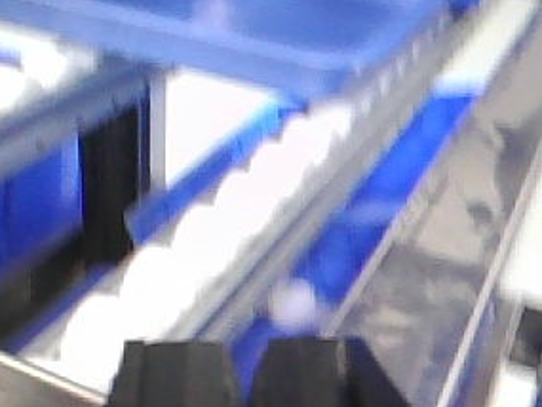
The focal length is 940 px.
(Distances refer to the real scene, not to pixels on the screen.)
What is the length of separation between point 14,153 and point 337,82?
15.9 cm

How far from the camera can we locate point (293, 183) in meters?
0.399

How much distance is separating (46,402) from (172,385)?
13.9 cm

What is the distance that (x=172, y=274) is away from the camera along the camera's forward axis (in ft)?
1.077

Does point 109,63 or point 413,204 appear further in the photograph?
point 109,63

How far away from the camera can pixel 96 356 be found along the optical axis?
0.291m

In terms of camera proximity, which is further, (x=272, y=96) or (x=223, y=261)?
(x=272, y=96)

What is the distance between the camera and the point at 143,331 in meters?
0.306

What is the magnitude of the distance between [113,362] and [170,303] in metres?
0.034

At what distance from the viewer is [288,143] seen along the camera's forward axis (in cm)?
42.8

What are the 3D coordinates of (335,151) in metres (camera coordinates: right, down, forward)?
(0.030, -0.024, 0.435)

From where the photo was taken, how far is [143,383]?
10.3cm

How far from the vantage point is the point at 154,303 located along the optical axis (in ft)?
1.032

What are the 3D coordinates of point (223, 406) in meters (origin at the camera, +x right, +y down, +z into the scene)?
(-0.005, 0.021, 0.100)

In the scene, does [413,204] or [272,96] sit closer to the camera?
[413,204]

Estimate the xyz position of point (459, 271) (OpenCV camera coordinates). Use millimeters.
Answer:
(60, 21, 306)

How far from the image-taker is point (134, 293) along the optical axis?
318 millimetres

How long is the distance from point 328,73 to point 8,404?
0.250 meters

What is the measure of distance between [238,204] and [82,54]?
17.6cm

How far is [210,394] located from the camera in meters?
0.101

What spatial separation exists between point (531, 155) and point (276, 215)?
10.8 centimetres
